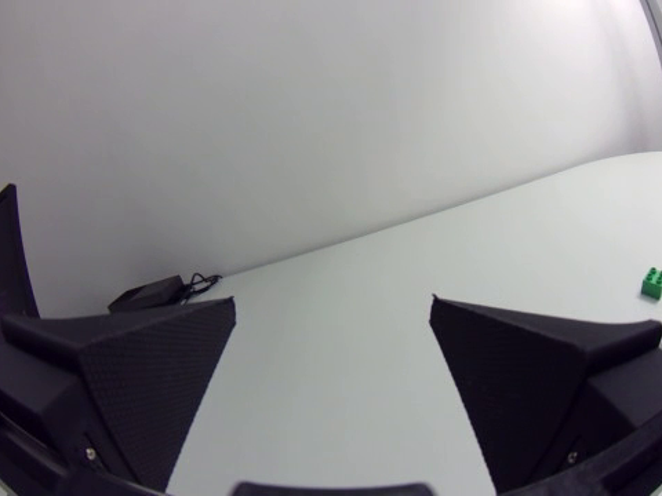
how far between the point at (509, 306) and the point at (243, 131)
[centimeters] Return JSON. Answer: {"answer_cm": 68.5}
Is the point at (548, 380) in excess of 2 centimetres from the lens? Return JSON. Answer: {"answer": true}
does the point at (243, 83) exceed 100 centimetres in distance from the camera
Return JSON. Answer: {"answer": false}
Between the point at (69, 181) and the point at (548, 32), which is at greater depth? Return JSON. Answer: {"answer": "point at (69, 181)"}
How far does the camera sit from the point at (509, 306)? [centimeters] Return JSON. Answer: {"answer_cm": 34.7}
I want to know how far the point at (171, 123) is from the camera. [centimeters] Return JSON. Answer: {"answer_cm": 70.9}
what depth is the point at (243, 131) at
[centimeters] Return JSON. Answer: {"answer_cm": 72.0}
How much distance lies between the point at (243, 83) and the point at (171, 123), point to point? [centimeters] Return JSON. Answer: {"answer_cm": 22.5}
